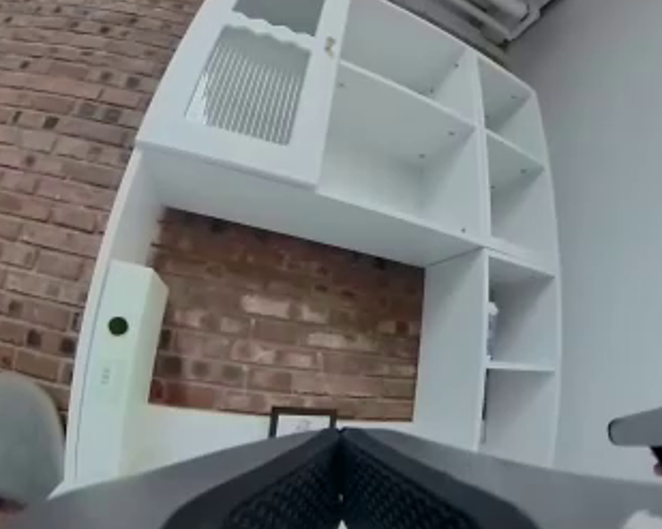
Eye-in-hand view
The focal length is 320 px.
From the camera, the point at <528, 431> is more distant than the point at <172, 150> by twenty-four centimetres.
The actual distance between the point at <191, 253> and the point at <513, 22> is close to one hundred seventy-six centimetres.
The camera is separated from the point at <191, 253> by seventy-five centimetres.
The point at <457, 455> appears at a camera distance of eight centimetres.
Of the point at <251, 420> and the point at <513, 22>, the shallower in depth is the point at <251, 420>.
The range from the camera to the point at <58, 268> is sixty-three centimetres.
